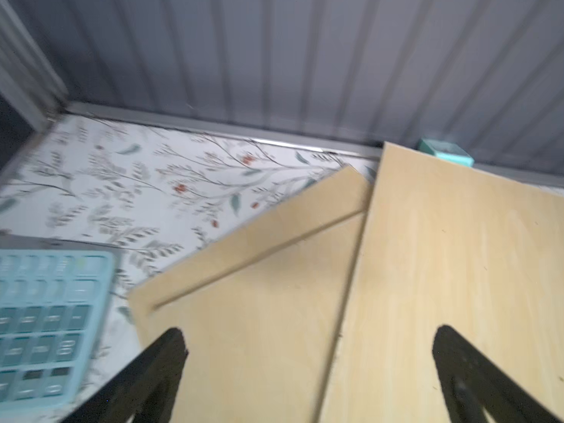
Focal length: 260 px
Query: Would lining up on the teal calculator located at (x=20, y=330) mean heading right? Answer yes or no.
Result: No.
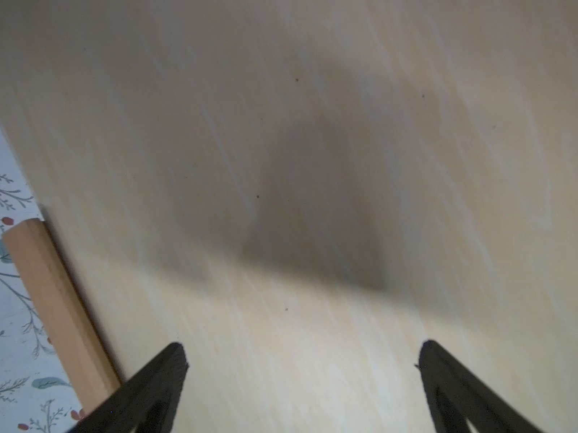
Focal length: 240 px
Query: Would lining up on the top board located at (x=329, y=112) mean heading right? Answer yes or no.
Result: Yes.
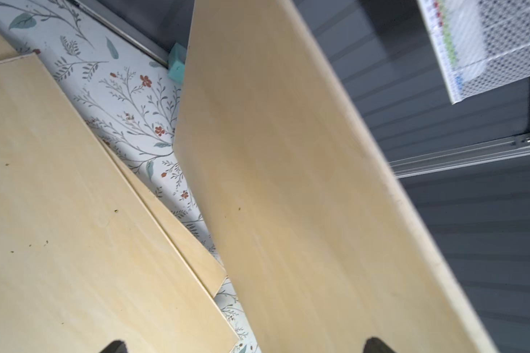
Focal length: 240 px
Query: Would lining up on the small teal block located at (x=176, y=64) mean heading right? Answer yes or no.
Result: No.
